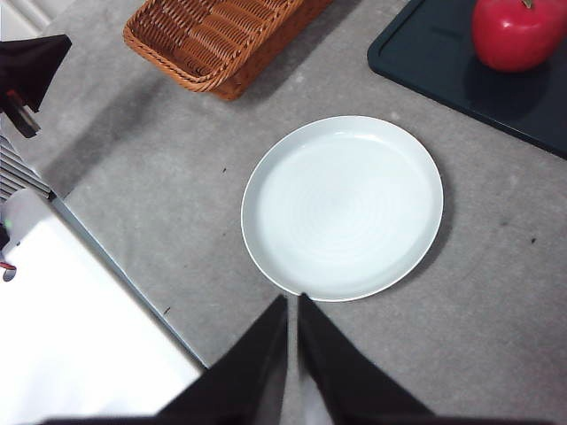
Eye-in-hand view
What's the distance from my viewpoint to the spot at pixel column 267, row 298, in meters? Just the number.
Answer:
0.364
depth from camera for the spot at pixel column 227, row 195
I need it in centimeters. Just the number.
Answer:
42.4
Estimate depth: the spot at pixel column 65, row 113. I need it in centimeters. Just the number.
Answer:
56.2
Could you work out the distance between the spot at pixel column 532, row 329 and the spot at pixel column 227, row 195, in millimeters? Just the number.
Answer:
296
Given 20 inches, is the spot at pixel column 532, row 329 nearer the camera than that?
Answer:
yes
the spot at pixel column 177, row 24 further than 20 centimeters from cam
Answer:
yes
